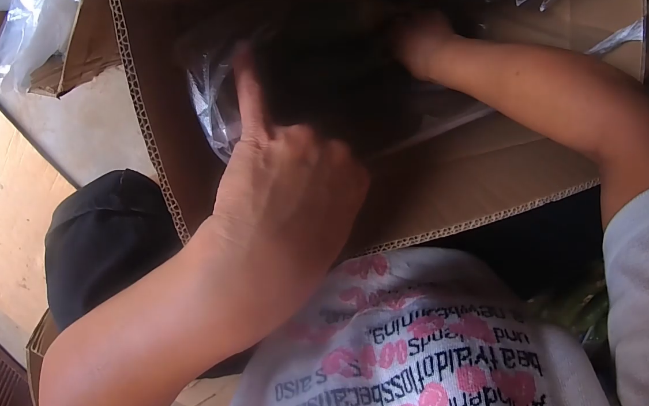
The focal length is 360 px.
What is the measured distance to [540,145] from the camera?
301 millimetres

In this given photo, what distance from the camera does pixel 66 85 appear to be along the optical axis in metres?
0.316

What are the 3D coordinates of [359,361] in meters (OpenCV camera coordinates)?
(0.022, 0.104, 0.216)

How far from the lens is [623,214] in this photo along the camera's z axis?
0.137 meters

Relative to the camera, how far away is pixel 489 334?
7.36 inches

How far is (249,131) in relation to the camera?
0.176 metres

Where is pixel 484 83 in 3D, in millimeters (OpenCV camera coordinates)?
(126, -91, 248)

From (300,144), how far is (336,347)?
0.140 m

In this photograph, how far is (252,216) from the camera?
14.7 cm

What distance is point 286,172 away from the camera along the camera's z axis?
161 mm

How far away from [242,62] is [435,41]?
22.8 cm

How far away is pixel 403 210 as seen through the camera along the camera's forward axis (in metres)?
0.233

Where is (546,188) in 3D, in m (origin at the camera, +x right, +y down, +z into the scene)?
(0.165, -0.007, 0.227)

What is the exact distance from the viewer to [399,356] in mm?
208
